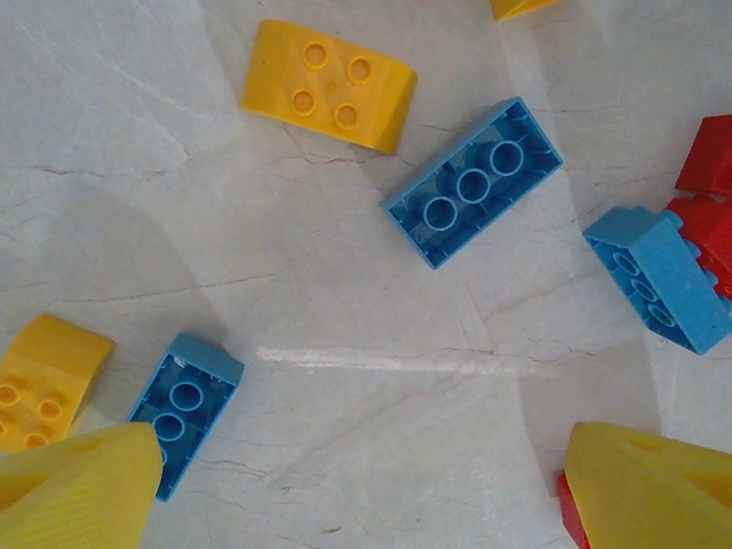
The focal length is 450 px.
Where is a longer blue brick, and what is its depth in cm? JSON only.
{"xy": [638, 245], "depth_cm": 17.2}
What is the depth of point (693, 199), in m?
0.19
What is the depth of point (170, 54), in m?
0.17
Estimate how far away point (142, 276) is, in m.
0.19
